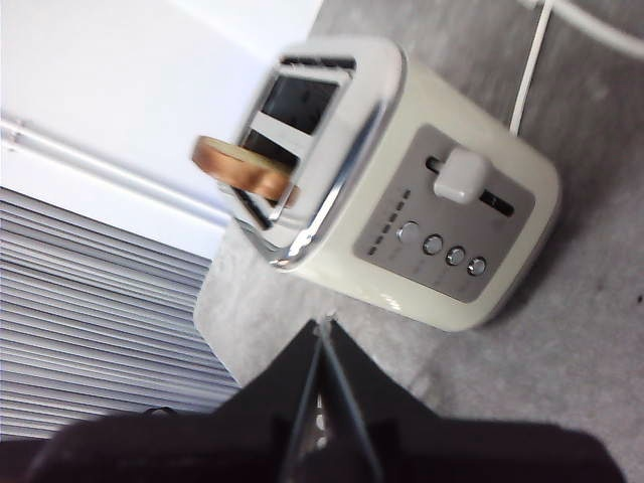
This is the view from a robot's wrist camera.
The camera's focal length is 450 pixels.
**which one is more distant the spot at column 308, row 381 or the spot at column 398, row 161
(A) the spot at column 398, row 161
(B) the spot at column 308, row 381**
(A) the spot at column 398, row 161

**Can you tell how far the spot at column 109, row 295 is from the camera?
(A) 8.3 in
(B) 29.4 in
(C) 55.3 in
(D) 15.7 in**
(C) 55.3 in

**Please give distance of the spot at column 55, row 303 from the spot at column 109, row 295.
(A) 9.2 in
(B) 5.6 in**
(B) 5.6 in

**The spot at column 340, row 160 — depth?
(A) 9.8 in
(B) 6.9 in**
(A) 9.8 in

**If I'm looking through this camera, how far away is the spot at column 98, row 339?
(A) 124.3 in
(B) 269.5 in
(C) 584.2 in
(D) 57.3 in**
(D) 57.3 in

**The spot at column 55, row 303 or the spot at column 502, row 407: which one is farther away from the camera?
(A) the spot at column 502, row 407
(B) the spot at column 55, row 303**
(B) the spot at column 55, row 303

